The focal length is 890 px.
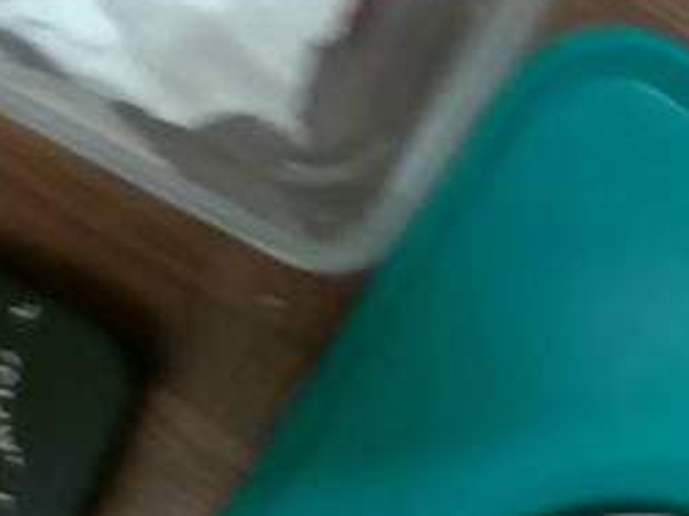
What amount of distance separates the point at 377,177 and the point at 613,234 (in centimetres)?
8.9

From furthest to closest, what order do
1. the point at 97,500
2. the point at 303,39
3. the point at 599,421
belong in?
the point at 97,500
the point at 599,421
the point at 303,39

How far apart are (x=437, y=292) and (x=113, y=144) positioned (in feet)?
0.412

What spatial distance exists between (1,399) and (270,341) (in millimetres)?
103

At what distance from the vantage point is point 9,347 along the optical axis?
0.347m

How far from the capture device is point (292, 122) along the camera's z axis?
285 mm

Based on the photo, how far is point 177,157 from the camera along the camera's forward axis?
1.089 feet

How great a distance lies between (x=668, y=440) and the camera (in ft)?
1.045

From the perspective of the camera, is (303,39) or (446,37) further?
(446,37)

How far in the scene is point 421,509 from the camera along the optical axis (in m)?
0.330

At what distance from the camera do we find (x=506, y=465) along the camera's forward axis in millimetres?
326

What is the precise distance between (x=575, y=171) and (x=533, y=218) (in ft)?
0.074

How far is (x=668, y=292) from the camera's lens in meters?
0.318

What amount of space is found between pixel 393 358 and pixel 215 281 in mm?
72

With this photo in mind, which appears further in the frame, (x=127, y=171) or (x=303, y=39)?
(x=127, y=171)

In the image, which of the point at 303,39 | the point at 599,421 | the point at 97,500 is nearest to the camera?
the point at 303,39

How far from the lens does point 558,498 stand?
0.324 m

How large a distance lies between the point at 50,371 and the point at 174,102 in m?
0.119

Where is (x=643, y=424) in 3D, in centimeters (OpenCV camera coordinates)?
(11.2, 6.2, 32.0)

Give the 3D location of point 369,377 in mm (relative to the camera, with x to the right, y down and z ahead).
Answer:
(10, 45, 331)

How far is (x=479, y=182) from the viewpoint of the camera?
1.062ft

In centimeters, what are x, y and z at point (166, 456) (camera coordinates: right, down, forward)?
(-6.7, 7.6, 34.4)
